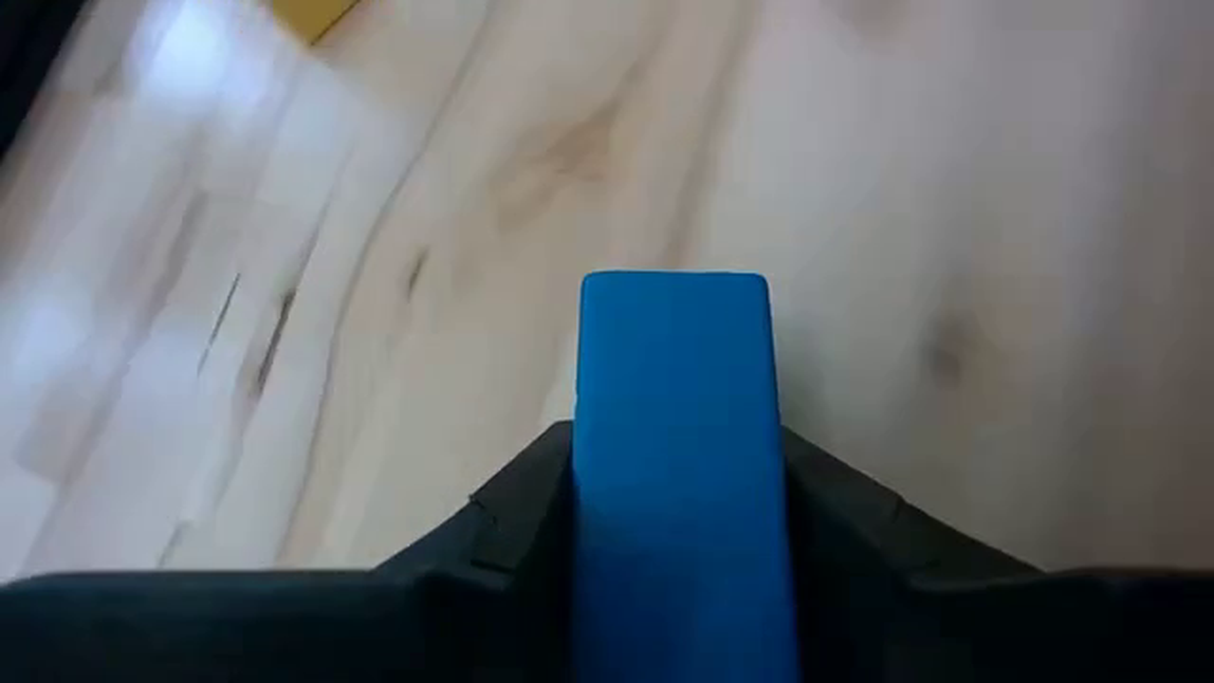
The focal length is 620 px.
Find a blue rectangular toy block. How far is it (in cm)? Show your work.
Position in the image: (678, 456)
Opposite edges: (573, 476), (784, 476)
Size in pixels = 784 - 573 = 211 px
True size ≈ 2.7 cm
Depth = focal length * true size / size in pixels = 620 * 2.7 / 211 = 7.9 cm
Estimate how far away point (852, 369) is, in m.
0.12
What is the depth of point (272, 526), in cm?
14.3
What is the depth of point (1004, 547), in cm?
10.1
